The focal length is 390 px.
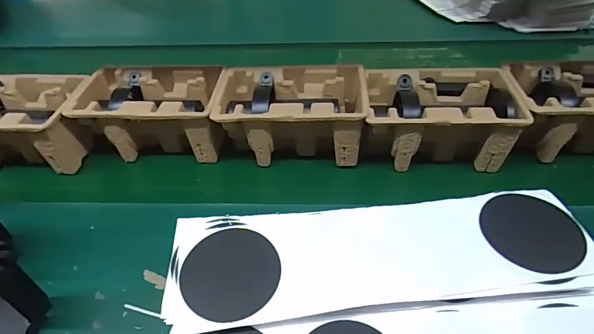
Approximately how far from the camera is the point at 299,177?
2.074ft

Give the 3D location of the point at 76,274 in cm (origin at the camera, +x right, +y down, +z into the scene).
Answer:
(-28.1, 13.8, 49.2)

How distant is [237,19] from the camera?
1271mm

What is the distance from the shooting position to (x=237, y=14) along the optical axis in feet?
4.15

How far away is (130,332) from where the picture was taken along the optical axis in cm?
43.2

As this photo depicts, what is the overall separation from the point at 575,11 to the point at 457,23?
0.27 m

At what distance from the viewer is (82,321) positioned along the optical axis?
1.455 feet

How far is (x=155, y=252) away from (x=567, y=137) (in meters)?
0.61

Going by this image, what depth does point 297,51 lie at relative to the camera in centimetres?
129.0

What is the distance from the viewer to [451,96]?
0.63m

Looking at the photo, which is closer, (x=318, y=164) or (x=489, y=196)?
(x=489, y=196)

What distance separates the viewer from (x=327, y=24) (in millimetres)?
1217

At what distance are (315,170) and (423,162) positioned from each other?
17.9cm

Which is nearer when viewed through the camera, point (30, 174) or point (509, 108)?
point (509, 108)

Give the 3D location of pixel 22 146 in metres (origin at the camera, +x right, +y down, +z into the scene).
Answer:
(-0.463, -0.035, 0.651)

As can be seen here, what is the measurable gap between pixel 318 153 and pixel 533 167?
0.34 metres

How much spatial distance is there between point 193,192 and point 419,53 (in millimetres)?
775

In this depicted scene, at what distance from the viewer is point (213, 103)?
1.892 feet

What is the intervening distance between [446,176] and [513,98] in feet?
0.49

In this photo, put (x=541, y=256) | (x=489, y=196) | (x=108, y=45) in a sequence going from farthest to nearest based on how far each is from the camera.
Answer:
(x=108, y=45) > (x=489, y=196) > (x=541, y=256)

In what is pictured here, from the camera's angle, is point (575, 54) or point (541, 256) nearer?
point (541, 256)

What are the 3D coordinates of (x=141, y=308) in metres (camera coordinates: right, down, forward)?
(-0.181, 0.164, 0.450)

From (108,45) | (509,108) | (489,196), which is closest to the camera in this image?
(489,196)
